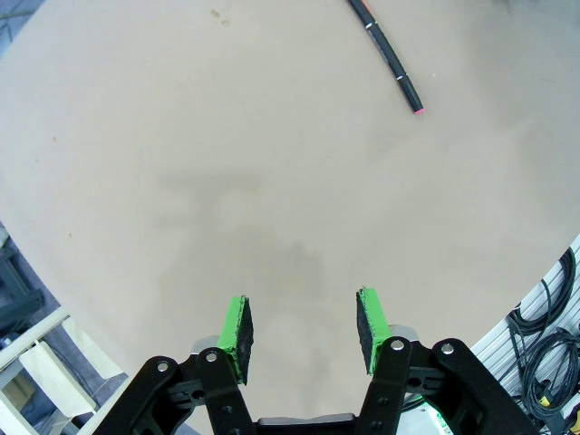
### please estimate depth for the black pen located at 385,54
I need it in centimetres.
Around 24.4 centimetres.

### From where this photo was taken, how far away is the point at 473,278 (centimetres)?
Somewhere near 29.8 centimetres.

### Let me check the distance from the point at 404,65 to the point at 194,257. I need it in centimetres.
Roughly 25.2 centimetres in a straight line.

### From the viewpoint of this shot, is the point at 194,257 under 66 centimetres away?
Yes

### i need the depth for the point at 198,172
I need it in centimetres.
Close to 26.7 centimetres.

### Estimate the distance between the camera and the point at 258,302. I need it in centimetres.
That's 29.5 centimetres.

### What is the distance between the camera and the point at 404,65 (centimetres)?
The camera is 25.1 centimetres from the point at 404,65.

